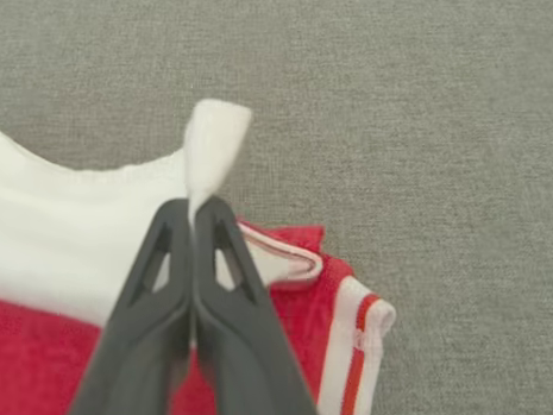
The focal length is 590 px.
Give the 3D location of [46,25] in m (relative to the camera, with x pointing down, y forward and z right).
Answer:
(-0.088, 0.265, -0.110)

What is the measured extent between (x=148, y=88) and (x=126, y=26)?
0.05 metres

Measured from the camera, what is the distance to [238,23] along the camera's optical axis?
26.7 centimetres

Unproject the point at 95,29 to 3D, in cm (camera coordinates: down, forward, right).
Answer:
(-8.5, 26.4, -8.5)

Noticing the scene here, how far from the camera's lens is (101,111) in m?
0.23

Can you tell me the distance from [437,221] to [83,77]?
0.509 ft

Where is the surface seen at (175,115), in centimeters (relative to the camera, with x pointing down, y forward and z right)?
(-3.7, 22.9, -4.1)

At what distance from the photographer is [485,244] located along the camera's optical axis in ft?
0.67

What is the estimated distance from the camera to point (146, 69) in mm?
246

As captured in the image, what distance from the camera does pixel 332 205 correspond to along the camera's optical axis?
20.8 cm

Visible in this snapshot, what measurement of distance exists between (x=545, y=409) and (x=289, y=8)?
7.73 inches

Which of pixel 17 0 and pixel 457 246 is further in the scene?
pixel 17 0

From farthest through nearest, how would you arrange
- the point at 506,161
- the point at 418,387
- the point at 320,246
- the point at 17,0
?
the point at 17,0, the point at 506,161, the point at 320,246, the point at 418,387

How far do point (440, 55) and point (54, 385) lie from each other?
20.2 cm

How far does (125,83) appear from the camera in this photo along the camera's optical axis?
0.24 meters

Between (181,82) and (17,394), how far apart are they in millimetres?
138

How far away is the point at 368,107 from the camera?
236 millimetres

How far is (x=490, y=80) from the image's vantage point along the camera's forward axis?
249 millimetres

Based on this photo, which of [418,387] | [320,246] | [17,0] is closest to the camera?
[418,387]

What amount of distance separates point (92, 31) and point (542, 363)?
225 millimetres

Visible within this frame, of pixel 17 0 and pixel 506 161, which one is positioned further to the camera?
pixel 17 0

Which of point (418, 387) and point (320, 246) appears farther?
point (320, 246)

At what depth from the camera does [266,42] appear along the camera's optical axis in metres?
0.26
